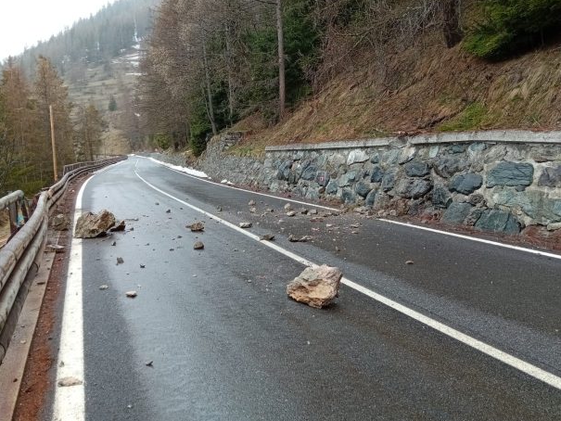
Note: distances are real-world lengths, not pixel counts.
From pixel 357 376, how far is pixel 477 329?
1362 mm

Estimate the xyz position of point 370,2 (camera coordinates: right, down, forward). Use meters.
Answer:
(3.44, -7.95, 16.28)

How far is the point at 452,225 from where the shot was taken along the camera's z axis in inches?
327

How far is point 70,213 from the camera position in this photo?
12.2 m

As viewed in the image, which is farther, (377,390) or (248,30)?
(248,30)

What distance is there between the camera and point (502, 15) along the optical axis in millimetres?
9393

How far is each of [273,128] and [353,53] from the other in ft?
19.4

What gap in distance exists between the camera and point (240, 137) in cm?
2581

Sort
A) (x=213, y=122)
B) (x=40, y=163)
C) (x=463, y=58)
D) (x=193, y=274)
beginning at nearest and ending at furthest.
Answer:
(x=193, y=274), (x=463, y=58), (x=213, y=122), (x=40, y=163)

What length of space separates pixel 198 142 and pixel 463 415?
34.1m

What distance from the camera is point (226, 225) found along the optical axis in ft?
29.9

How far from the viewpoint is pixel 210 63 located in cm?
3158

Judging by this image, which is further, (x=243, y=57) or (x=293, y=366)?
(x=243, y=57)

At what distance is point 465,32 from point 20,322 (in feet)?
42.6

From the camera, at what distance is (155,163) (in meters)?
48.8

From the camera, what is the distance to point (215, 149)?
27560 mm

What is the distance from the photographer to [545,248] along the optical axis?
637cm

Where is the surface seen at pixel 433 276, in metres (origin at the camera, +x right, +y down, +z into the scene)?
(1.89, 0.82, 5.25)

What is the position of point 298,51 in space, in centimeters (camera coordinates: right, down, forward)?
(90, -812, 2170)

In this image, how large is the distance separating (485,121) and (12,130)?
106 ft

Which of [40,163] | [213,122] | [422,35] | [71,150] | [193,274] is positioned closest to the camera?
[193,274]

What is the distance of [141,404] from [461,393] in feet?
6.98

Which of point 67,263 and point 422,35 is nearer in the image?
point 67,263
